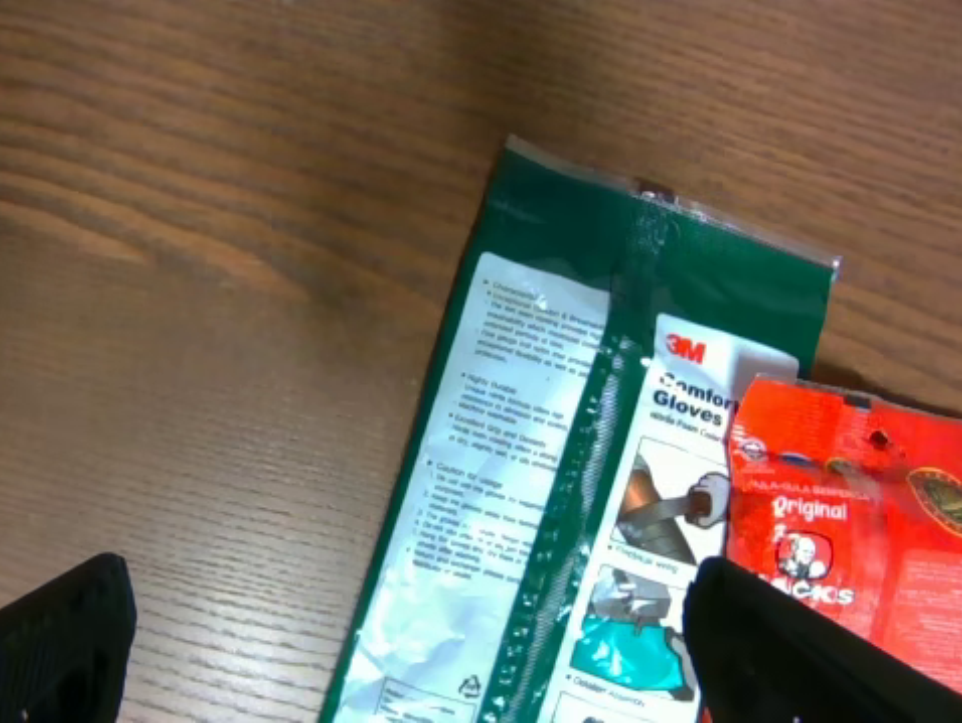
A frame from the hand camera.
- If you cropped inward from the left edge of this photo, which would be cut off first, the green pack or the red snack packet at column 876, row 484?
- the green pack
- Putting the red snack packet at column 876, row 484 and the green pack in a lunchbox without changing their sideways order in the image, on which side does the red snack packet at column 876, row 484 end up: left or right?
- right
